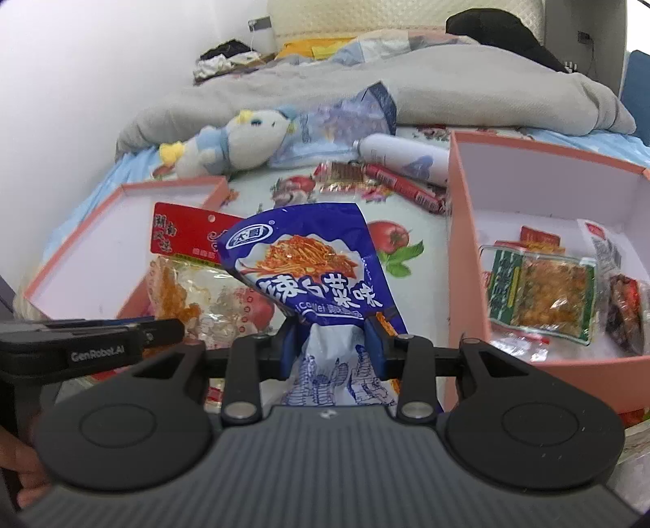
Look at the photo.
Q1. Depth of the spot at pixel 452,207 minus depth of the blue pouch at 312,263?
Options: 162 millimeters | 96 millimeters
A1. 162 millimeters

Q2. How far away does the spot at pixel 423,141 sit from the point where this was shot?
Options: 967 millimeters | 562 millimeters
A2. 562 millimeters

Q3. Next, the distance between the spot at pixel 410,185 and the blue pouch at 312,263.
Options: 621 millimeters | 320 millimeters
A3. 320 millimeters

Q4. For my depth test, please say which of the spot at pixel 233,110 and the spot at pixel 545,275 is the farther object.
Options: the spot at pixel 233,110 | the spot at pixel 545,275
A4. the spot at pixel 233,110

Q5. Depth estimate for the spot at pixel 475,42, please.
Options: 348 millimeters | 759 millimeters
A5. 759 millimeters

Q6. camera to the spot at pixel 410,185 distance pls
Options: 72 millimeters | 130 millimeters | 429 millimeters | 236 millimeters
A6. 429 millimeters

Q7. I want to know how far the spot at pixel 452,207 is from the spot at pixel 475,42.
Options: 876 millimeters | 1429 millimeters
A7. 876 millimeters

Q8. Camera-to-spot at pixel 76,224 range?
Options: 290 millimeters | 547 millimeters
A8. 547 millimeters

